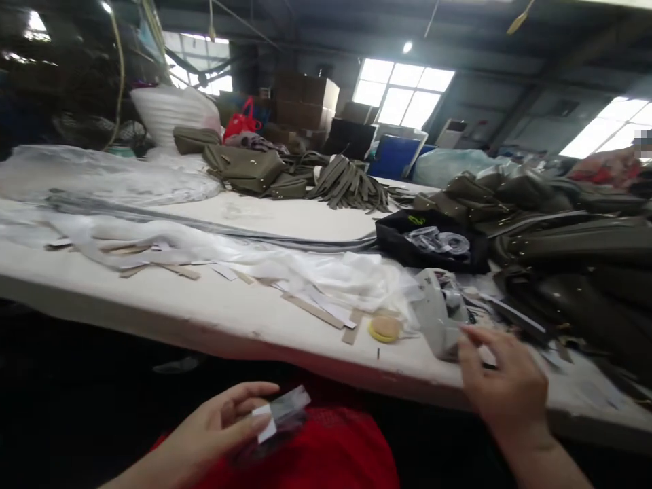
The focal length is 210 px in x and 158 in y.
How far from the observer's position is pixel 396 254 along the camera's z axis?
61.7 centimetres

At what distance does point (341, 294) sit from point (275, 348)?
0.18 metres

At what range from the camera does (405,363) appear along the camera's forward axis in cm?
36.9

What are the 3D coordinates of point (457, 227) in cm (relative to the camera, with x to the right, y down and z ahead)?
(49.1, -8.6, 79.5)

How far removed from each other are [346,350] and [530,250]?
604mm

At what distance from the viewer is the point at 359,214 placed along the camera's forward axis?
36.96 inches

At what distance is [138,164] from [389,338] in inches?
40.54

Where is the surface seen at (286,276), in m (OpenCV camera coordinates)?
(-0.090, 0.097, 0.485)

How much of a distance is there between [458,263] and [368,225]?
355 millimetres

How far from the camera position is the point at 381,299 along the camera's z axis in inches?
18.41

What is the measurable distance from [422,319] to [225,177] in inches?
38.45

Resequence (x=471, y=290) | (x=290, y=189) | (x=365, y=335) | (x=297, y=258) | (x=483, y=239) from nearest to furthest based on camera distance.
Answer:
(x=365, y=335) → (x=297, y=258) → (x=471, y=290) → (x=483, y=239) → (x=290, y=189)

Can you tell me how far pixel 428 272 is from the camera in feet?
1.59

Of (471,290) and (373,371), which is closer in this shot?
(373,371)

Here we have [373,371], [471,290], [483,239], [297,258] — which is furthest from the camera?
[483,239]

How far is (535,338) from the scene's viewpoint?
0.45 metres

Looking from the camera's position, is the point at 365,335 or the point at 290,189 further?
the point at 290,189

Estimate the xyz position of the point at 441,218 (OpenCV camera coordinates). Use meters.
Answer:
(0.429, -0.130, 0.791)

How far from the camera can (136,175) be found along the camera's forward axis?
71.8cm

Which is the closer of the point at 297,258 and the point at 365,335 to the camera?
the point at 365,335

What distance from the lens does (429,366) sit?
0.37 metres

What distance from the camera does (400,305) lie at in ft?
1.50

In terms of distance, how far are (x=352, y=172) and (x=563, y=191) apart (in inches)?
33.74
